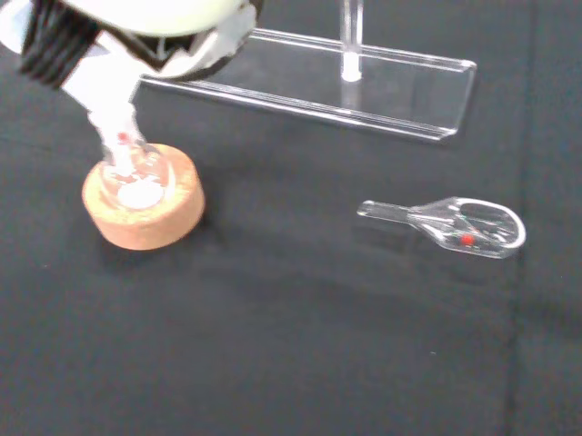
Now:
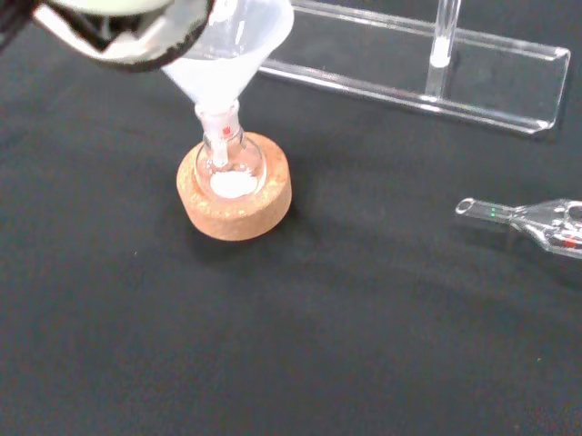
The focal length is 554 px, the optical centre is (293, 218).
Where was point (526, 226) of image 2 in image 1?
[423, 225]
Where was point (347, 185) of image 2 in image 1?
[258, 193]
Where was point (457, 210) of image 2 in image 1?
[359, 212]
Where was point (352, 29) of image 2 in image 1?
[273, 49]
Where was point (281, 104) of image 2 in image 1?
[200, 119]
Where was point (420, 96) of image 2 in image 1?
[334, 109]
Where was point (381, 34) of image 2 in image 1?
[300, 53]
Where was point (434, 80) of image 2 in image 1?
[347, 94]
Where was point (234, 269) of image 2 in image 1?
[140, 277]
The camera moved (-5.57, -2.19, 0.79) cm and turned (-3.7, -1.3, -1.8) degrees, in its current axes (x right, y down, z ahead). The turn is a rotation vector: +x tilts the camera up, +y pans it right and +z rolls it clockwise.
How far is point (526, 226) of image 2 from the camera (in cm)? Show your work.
In image 1: (423, 225)
Lens distortion: small
Without the rotation = (423, 225) rotated by (3.7, 1.3, 1.8) degrees = (437, 193)
Disparity in x = 437 - 526 = -89 px
Pixels from centre = 437 - 293 = 144 px
Depth = (focal length × move right - pixels from centre × move ahead) / disparity = (554 × (-5.57) - 144 × 0.79) / (-89) = (-3085.78 - 113.76) / (-89) = -3199.54 / (-89) = 35.9 cm
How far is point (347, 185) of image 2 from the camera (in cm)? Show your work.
In image 1: (258, 193)
Lens distortion: small
Without the rotation = (258, 193) rotated by (3.7, 1.3, 1.8) degrees = (272, 156)
Disparity in x = 272 - 347 = -75 px
Pixels from centre = 272 - 293 = -21 px
Depth = (focal length × move right - pixels from centre × move ahead) / disparity = (554 × (-5.57) - (-21) × 0.79) / (-75) = (-3085.78 - (-16.59)) / (-75) = -3069.19 / (-75) = 40.9 cm
